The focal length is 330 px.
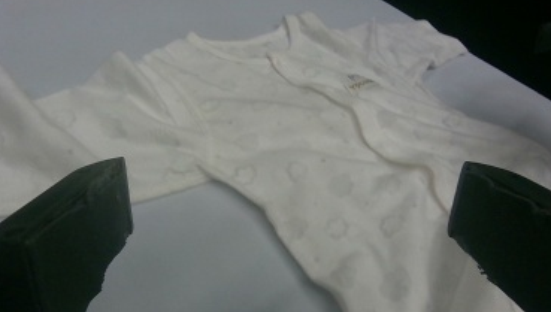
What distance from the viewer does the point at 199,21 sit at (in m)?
0.325

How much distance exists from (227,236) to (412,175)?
13.8cm

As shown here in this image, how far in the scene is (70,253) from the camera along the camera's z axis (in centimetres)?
6.0

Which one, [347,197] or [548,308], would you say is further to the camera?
[347,197]

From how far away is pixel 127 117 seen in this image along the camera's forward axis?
20.8 cm

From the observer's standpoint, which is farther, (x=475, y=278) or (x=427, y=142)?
(x=427, y=142)

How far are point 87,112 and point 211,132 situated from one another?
0.078 m

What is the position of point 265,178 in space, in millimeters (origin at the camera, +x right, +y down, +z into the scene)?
(-7, 14, 201)

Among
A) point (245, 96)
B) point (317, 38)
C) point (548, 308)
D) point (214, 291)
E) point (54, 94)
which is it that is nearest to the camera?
point (548, 308)

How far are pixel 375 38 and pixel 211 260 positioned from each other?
342 millimetres

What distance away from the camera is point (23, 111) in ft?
0.591

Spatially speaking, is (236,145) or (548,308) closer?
(548,308)

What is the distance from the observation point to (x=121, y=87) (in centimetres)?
22.9

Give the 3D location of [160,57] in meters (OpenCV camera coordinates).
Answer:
(-0.096, -0.082, 0.265)

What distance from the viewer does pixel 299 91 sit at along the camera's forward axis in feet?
0.907

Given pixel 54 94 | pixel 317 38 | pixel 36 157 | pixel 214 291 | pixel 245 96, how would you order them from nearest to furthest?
pixel 214 291 → pixel 36 157 → pixel 54 94 → pixel 245 96 → pixel 317 38

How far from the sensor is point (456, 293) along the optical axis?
0.588 feet

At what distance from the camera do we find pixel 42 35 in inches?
9.83

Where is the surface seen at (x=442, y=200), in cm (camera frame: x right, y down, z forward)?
(11.5, 3.1, 22.8)

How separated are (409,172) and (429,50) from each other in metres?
0.250

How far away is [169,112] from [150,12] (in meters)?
0.150

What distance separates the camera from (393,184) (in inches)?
8.82

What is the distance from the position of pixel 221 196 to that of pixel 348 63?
0.220 m
